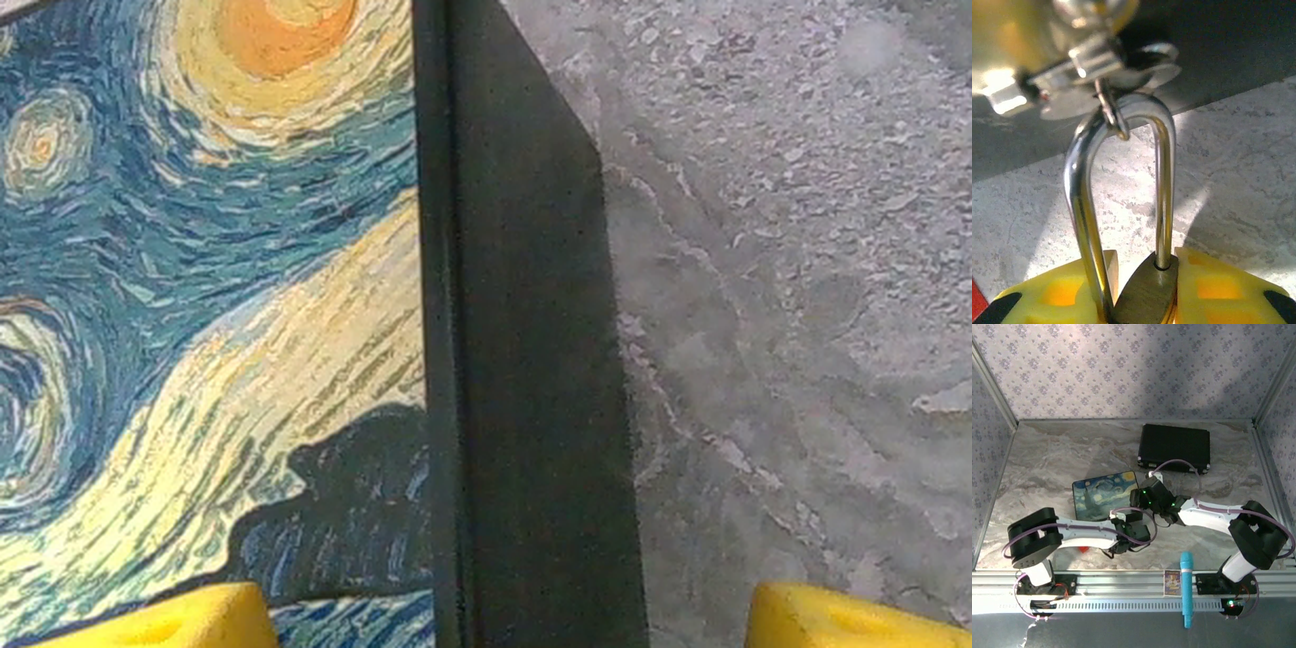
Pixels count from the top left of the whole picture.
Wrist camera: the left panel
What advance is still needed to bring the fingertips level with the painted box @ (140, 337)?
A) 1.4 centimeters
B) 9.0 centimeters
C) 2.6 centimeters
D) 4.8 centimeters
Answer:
C) 2.6 centimeters
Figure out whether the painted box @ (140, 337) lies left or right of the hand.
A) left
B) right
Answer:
A) left
